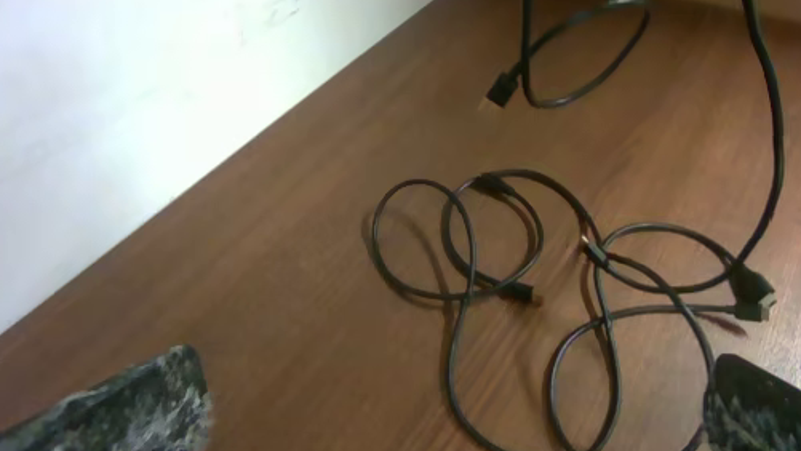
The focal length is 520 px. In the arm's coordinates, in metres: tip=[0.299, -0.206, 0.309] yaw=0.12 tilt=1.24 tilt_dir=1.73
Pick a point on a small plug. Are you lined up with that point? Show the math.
Small plug: pixel (758, 298)
Spot straight below the gripper: below the picture
Offset right in the picture ≈ 0.229 m
Offset up in the picture ≈ 0.210 m
Picture right, in the arm's axes = (cos(yaw), sin(yaw)) = (cos(0.12), sin(0.12)) = (0.993, 0.120)
Picture up, in the arm's axes = (-sin(yaw), cos(yaw)) = (-0.120, 0.993)
Move = offset right · picture right + offset up · picture up = 0.229 · (0.993, 0.120) + 0.210 · (-0.120, 0.993) = (0.202, 0.236) m
Target = tip + move = (0.299, -0.206) + (0.202, 0.236) = (0.501, 0.030) m
Length of the move = √(0.202² + 0.236²) = 0.311 m
Lined up (within 0.02 m)? 0.311 ≥ 0.02, so no
